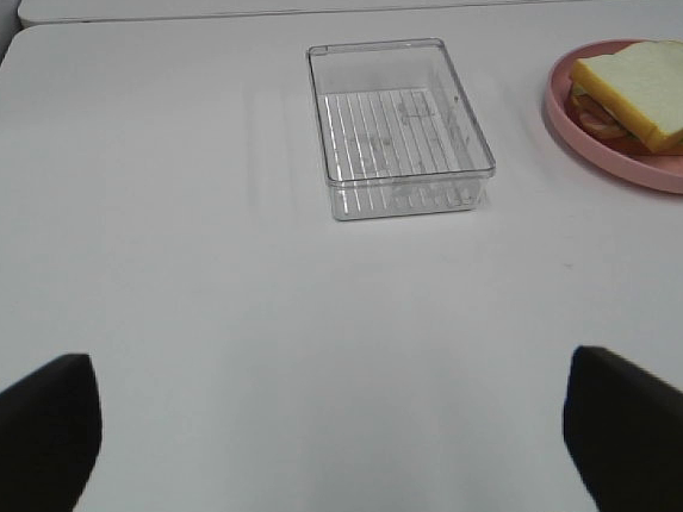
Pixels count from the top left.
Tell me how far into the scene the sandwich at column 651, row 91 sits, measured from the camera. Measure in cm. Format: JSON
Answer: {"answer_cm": 51.5}
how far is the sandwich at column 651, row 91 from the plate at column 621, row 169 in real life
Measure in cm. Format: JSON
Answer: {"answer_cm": 7.9}
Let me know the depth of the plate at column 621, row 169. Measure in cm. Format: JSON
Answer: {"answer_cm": 50.2}
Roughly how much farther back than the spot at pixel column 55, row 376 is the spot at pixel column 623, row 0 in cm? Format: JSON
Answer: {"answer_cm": 61.2}
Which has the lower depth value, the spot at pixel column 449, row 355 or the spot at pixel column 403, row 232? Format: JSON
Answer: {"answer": "spot at pixel column 449, row 355"}
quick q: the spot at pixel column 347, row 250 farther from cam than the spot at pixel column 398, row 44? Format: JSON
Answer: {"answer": false}
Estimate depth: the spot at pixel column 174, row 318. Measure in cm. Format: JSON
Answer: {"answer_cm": 42.1}
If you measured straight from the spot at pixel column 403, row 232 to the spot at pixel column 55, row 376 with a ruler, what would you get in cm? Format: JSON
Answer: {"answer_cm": 38.9}
